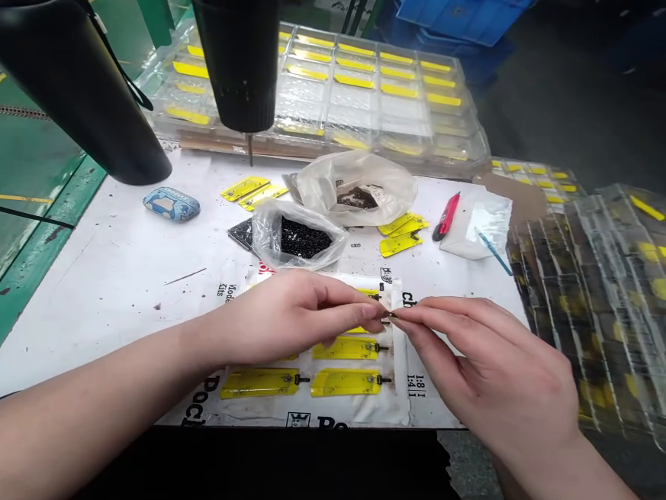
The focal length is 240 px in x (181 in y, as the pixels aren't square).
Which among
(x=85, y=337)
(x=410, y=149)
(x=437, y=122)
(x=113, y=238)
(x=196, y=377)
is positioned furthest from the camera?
(x=437, y=122)

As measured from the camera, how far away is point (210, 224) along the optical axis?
0.301 meters

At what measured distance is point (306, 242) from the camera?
321mm

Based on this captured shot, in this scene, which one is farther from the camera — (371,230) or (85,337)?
(371,230)

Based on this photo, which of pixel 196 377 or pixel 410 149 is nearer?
pixel 196 377

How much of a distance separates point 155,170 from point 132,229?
0.372ft

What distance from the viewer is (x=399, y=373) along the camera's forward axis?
28.7 centimetres

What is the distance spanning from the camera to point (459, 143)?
478mm

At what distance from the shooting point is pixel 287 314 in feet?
0.525

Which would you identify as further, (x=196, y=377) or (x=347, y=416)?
(x=347, y=416)

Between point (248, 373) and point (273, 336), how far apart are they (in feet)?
0.457

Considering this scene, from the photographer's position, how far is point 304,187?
30.6 centimetres

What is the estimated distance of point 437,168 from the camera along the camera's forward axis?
0.443 meters

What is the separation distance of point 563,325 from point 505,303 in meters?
0.145

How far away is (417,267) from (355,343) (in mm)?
164

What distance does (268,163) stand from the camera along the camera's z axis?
0.369m

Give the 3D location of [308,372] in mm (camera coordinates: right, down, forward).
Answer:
(-28, 176, 258)

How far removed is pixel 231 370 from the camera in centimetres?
23.6

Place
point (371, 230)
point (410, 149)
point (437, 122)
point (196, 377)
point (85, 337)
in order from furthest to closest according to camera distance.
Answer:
point (437, 122) > point (410, 149) > point (371, 230) > point (85, 337) > point (196, 377)

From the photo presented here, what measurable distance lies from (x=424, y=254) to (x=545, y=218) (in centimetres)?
27.9

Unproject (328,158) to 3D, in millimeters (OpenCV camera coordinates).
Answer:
(-8, -161, 324)

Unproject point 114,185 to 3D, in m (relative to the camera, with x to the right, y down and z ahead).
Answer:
(-0.294, -0.115, 0.283)

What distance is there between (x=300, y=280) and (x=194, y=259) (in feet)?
0.574
